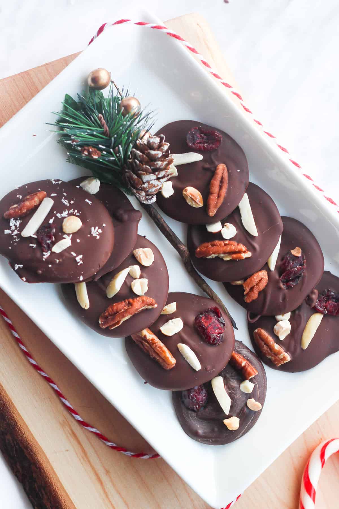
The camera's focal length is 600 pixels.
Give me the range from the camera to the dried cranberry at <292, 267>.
11.9 inches

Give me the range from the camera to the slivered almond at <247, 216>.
11.8 inches

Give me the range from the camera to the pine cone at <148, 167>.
10.4 inches

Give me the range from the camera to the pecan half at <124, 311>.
11.1 inches

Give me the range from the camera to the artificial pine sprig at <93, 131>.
10.7 inches

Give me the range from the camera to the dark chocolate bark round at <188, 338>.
11.5 inches

